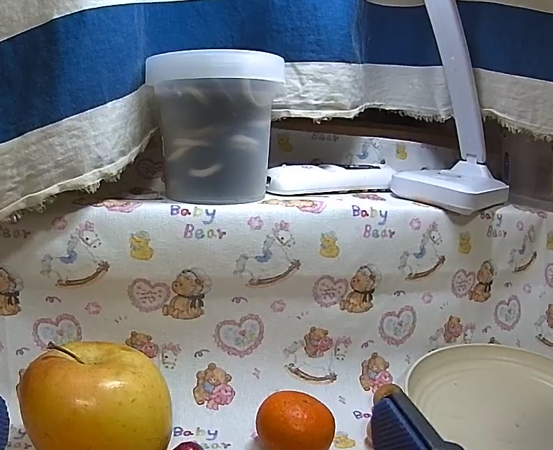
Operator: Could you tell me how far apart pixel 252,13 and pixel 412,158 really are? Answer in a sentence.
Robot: It's about 23.1 cm.
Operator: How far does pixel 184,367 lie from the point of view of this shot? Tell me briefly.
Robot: Somewhere near 29.8 cm.
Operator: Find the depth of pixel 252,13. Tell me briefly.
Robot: About 33.8 cm.
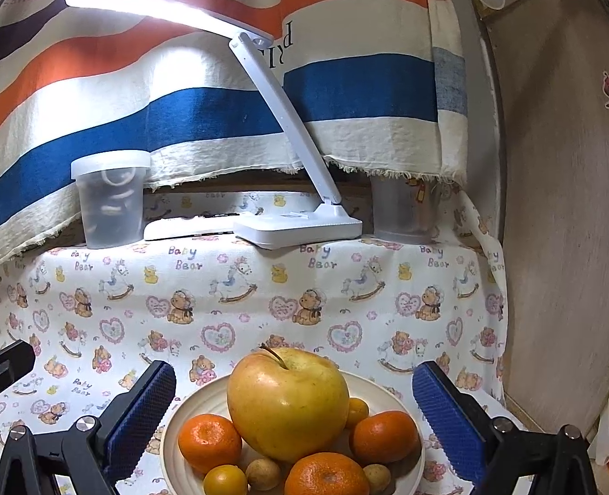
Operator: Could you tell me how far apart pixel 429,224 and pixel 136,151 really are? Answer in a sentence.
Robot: It's about 34.2 cm.
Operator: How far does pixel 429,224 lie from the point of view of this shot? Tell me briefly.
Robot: Somewhere near 30.7 cm.
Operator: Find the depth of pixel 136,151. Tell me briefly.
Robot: About 26.8 cm.
